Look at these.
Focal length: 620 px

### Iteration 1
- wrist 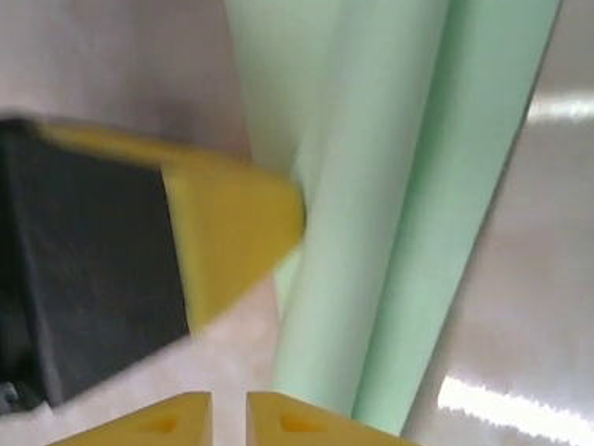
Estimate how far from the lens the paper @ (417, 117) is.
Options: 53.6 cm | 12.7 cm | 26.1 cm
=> 12.7 cm
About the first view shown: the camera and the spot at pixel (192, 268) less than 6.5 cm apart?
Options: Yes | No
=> No
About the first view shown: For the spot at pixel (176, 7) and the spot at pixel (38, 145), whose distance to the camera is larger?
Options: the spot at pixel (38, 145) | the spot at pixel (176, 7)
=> the spot at pixel (176, 7)

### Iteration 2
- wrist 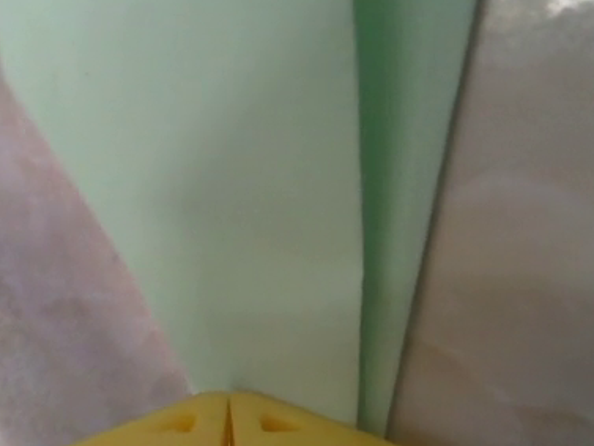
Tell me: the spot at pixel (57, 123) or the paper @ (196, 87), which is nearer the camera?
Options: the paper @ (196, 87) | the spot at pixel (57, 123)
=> the paper @ (196, 87)
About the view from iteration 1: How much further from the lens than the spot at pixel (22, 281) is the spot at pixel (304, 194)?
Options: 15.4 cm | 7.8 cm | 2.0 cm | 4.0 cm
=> 4.0 cm
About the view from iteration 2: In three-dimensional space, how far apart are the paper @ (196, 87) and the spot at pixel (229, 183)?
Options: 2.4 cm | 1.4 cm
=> 1.4 cm

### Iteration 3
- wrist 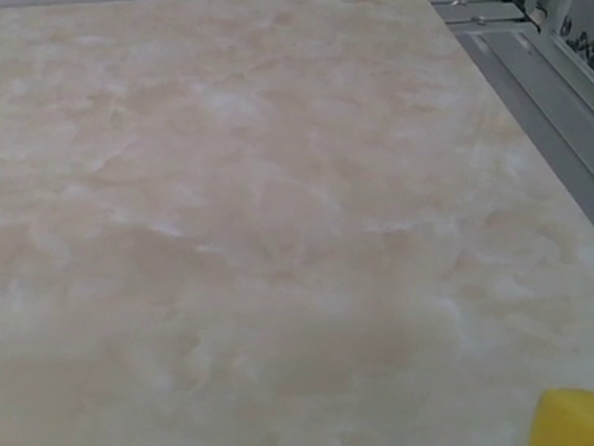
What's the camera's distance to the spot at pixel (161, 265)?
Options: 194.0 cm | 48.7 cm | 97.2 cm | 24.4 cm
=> 24.4 cm
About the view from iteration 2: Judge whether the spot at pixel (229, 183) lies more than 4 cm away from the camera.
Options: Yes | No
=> Yes
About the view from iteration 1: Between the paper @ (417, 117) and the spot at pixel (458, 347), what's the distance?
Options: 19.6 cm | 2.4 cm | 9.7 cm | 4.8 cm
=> 4.8 cm
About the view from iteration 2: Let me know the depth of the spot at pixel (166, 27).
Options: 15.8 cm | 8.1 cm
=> 8.1 cm
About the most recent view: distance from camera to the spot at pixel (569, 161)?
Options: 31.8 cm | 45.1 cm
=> 31.8 cm
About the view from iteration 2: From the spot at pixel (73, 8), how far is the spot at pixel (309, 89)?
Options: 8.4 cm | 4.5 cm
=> 4.5 cm
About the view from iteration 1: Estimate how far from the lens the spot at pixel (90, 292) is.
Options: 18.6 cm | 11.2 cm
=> 11.2 cm
